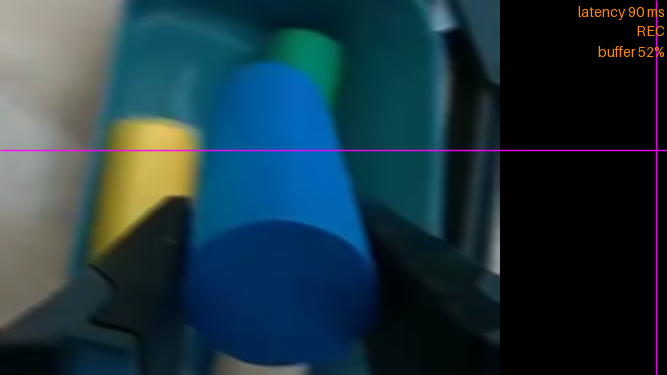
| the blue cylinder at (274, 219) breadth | 1.0in. |
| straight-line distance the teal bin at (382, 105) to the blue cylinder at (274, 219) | 5.1in. |
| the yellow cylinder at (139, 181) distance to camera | 6.3in. |
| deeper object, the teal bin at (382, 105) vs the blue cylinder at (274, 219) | The teal bin. |
